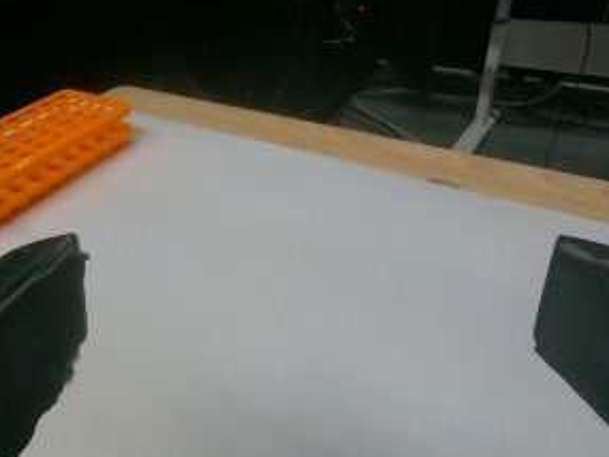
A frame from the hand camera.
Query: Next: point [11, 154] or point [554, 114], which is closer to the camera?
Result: point [11, 154]
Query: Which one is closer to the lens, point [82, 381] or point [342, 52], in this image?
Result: point [82, 381]
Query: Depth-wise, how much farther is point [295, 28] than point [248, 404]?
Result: 1.24 m
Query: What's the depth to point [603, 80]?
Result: 1.87 m
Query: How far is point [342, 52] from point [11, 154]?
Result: 1.65 m
